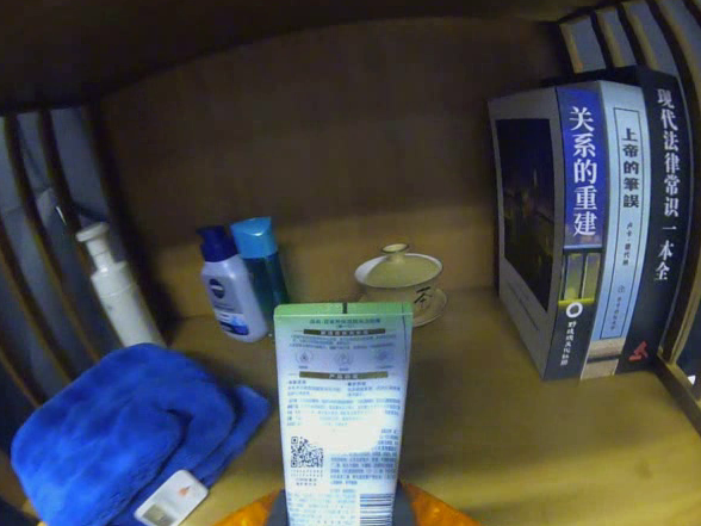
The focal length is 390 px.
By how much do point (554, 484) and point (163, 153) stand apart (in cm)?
50.9

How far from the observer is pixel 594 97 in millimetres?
173

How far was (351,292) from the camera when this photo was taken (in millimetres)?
461

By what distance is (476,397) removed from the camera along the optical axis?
265mm

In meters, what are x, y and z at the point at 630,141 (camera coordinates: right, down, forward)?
(0.165, -0.095, 0.179)

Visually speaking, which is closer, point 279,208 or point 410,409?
point 410,409

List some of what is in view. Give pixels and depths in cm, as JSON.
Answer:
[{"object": "teal bottle", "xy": [262, 261], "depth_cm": 35.5}, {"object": "white-and-blue bottle", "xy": [230, 297], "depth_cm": 37.6}, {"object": "wooden shelf", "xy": [520, 440], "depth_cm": 21.3}]

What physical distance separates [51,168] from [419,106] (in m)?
0.387

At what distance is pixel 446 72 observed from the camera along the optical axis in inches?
13.87

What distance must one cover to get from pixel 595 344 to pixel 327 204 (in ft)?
0.999

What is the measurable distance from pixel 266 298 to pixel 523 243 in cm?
24.2

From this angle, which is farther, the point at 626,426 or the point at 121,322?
the point at 121,322

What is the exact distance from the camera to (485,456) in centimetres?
20.7

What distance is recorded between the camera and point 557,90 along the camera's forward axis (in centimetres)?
18.0

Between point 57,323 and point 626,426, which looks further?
point 57,323

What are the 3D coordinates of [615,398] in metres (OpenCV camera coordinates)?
(0.202, 0.104, 0.226)

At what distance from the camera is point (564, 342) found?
0.249 metres

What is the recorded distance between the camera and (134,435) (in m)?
0.177
